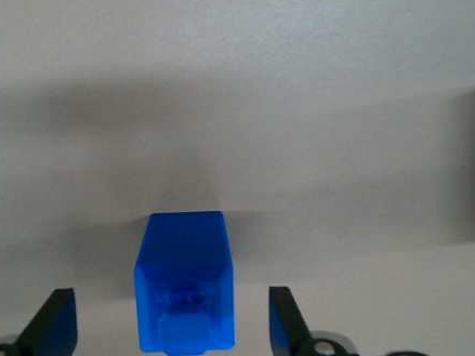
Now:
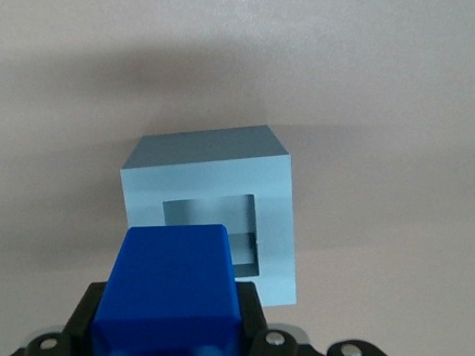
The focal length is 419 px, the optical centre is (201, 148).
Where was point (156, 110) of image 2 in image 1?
out of view
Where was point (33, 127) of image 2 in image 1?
[363, 75]
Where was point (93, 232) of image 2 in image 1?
[416, 205]
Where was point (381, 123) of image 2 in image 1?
out of view
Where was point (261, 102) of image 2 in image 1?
out of view
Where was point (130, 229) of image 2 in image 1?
moved
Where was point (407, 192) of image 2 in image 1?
out of view
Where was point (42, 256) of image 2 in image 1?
[350, 239]
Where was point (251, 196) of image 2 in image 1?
out of view
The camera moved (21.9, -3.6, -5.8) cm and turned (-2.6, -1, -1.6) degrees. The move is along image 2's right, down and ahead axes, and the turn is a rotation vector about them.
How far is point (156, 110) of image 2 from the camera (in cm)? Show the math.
Match in image 1: out of view, so can't triangulate
Depth by eye: about 29.2 cm
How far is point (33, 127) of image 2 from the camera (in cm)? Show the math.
Match in image 1: (363, 75)
Lens distortion: small
With the camera's turn undone = (363, 75) rotated by (2.6, 1, 1.6) degrees = (375, 59)
Shift in x = 375 - 33 = 342 px
Pixels from centre = 375 - 201 = 174 px
Depth = (focal length * move right - pixels from centre * move ahead) / shift = (419 * 21.9 - 174 * (-5.8)) / 342 = (9176.1 - (-1009.2)) / 342 = 10185.3 / 342 = 29.8 cm
